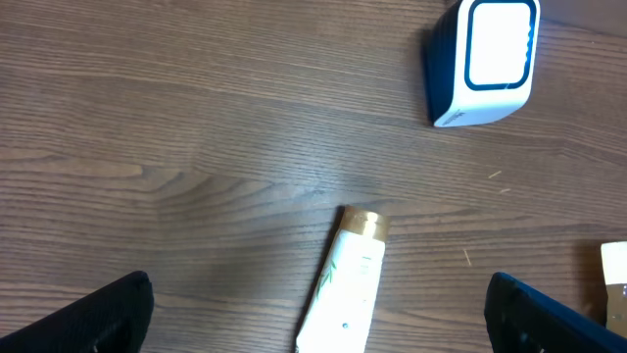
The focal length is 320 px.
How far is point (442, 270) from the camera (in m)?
0.361
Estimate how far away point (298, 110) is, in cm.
35.1
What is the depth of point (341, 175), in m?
0.352
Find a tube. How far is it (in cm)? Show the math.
Position in the image: (338, 318)
Endpoints: (318, 277), (375, 293)
Span in pixels = √((375 - 318)² + (293 - 277)²) = 59 px
Actual span ≈ 5.7 cm
Depth = focal length · actual span / span in pixels = 320 · 5.7 / 59 = 30.9 cm
